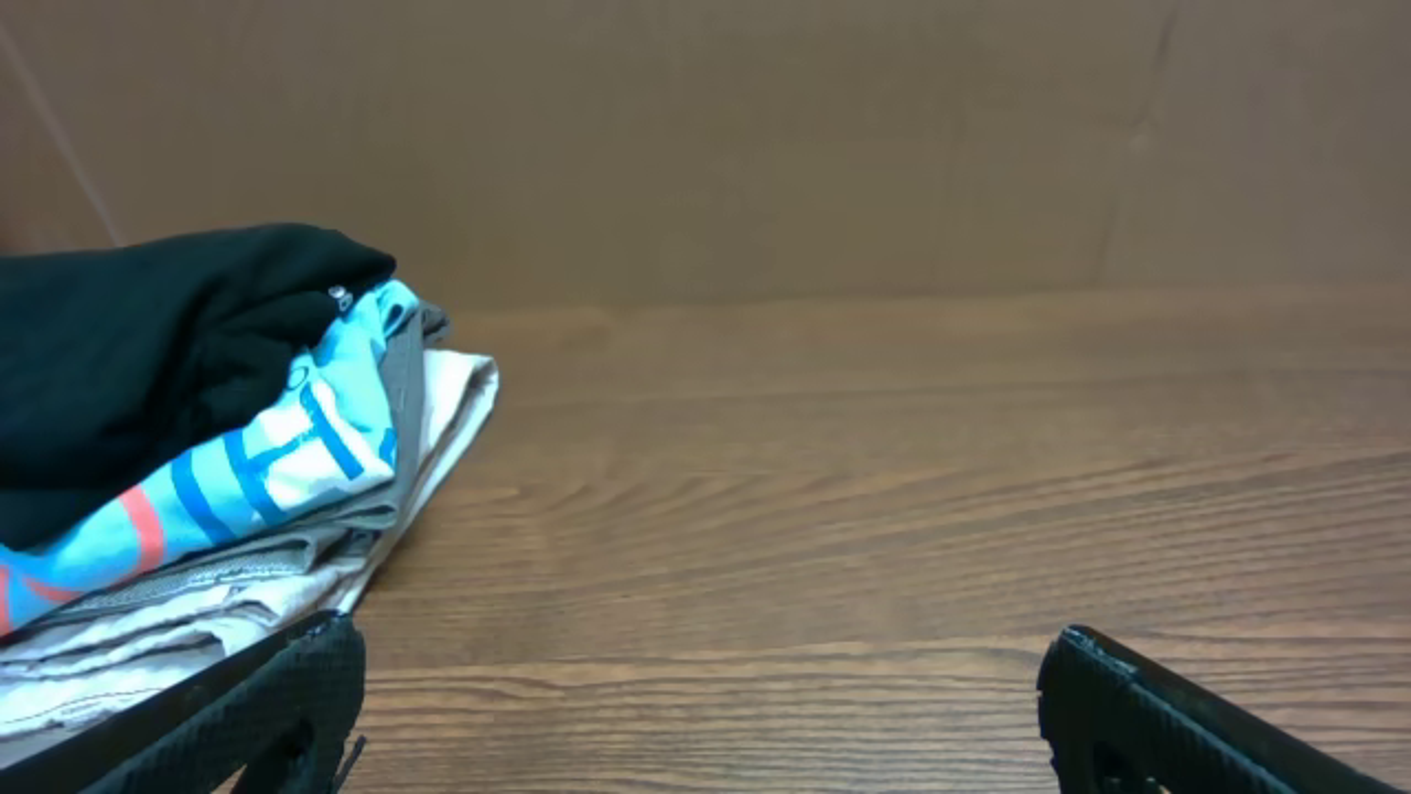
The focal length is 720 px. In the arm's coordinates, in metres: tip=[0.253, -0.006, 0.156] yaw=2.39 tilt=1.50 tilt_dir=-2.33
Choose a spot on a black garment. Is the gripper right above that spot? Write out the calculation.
Black garment: pixel (159, 329)
Where the gripper would land: below the picture
Offset right in the picture ≈ -0.221 m
Offset up in the picture ≈ 0.197 m
Picture right, in the arm's axes = (cos(yaw), sin(yaw)) = (cos(2.39), sin(2.39)) = (-0.731, 0.683)
Picture up, in the arm's axes = (-sin(yaw), cos(yaw)) = (-0.683, -0.731)
Move = offset right × picture right + offset up × picture up = -0.221 × (-0.731, 0.683) + 0.197 × (-0.683, -0.731) = (0.027, -0.295) m
Target = tip + move = (0.253, -0.006) + (0.027, -0.295) = (0.280, -0.301) m
Distance to move = √(0.027² + (-0.295)²) = 0.296 m
Lined up (within 0.02 m)? 0.296 ≥ 0.02, so no
